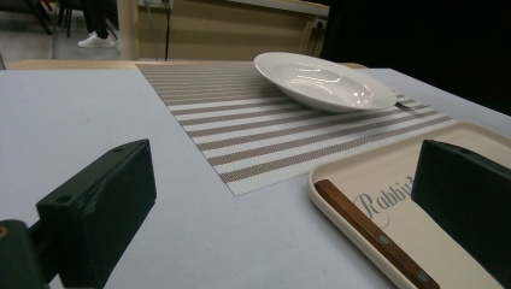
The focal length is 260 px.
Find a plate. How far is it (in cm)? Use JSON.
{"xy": [322, 83], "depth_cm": 44.9}
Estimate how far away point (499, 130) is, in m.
0.454
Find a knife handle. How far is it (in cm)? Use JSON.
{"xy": [330, 194], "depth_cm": 19.7}
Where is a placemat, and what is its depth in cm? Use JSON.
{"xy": [262, 136], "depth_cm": 27.8}
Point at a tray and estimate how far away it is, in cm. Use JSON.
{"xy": [371, 175], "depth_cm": 25.1}
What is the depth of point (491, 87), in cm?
96.6
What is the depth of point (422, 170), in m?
0.094
